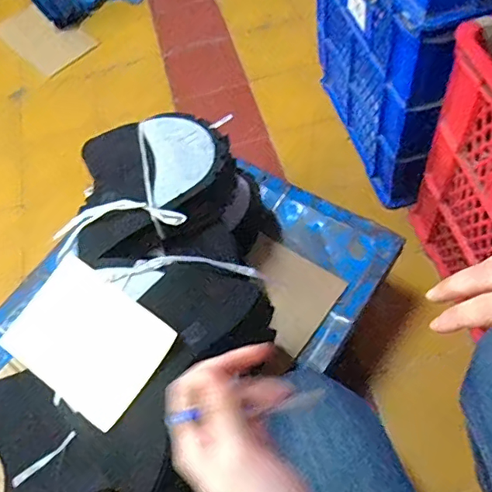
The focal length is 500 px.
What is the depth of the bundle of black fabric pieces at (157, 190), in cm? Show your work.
Edge pixels: (56, 234), (231, 190)
Real span ≈ 24.7 cm
Apparent span = √((231 - 56)² + (234 - 190)²) = 180 px
Depth = focal length · real span / apparent span = 500 · 24.7 / 180 = 68.6 cm
